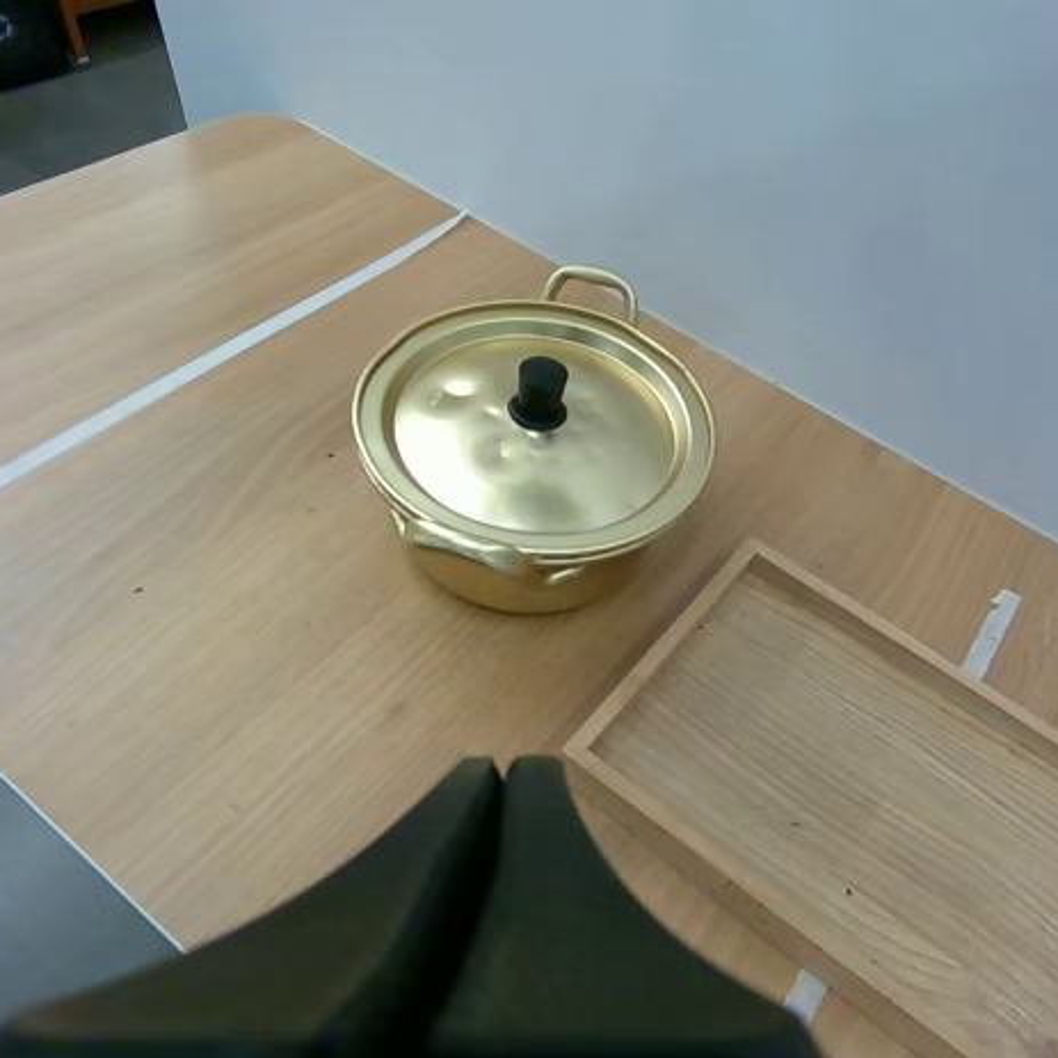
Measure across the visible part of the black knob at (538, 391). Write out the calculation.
True span ≈ 3.2 cm
Endpoints: (536, 428), (540, 357)
Apparent span = √((540 - 536)² + (428 - 357)²) = 71 px
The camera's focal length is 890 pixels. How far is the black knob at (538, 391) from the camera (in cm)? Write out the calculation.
Distance from the camera = focal length · true span / apparent span = 890 · 3.2 / 71 = 40.1 cm
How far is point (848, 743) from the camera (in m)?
0.410
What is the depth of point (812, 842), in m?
0.376
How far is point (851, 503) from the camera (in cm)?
52.1
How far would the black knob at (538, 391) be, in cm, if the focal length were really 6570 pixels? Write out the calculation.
Distance from the camera = focal length · true span / apparent span = 6570 · 3.2 / 71 = 296.1 cm
